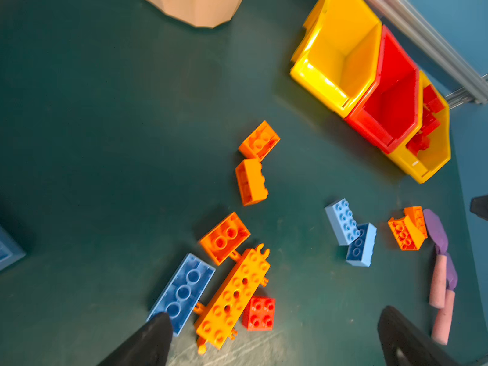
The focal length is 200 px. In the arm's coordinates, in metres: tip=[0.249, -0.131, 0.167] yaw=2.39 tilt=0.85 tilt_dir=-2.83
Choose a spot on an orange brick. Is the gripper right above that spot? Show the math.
Orange brick: pixel (249, 170)
Where the gripper would land: (204, 286)
Gap right in the picture ≈ 0.040 m
Gap up in the picture ≈ 0.120 m
Picture right, in the arm's axes = (cos(yaw), sin(yaw)) = (cos(2.39), sin(2.39)) = (-0.731, 0.683)
Picture up, in the arm's axes = (-sin(yaw), cos(yaw)) = (-0.683, -0.731)
Move = gap right × picture right + gap up × picture up = 0.040 × (-0.731, 0.683) + 0.120 × (-0.683, -0.731) = (-0.111, -0.060) m
Goal = tip + move = (0.249, -0.131) + (-0.111, -0.060) = (0.138, -0.191) m
Distance to move = √((-0.111)² + (-0.060)²) = 0.126 m
Lined up (within 0.02 m)? 0.126 ≥ 0.02, so no
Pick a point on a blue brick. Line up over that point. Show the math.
Blue brick: pixel (359, 257)
Where the gripper would land: (204, 286)
Gap right in the picture ≈ 0.233 m
Gap up in the picture ≈ 0.025 m
Picture right, in the arm's axes = (cos(yaw), sin(yaw)) = (cos(2.39), sin(2.39)) = (-0.731, 0.683)
Picture up, in the arm's axes = (-sin(yaw), cos(yaw)) = (-0.683, -0.731)
Move = gap right × picture right + gap up × picture up = 0.233 × (-0.731, 0.683) + 0.025 × (-0.683, -0.731) = (-0.187, 0.141) m
Goal = tip + move = (0.249, -0.131) + (-0.187, 0.141) = (0.062, 0.010) m
Distance to move = √((-0.187)² + 0.141²) = 0.234 m
Lined up to begin with (within 0.02 m)? 0.234 ≥ 0.02, so no
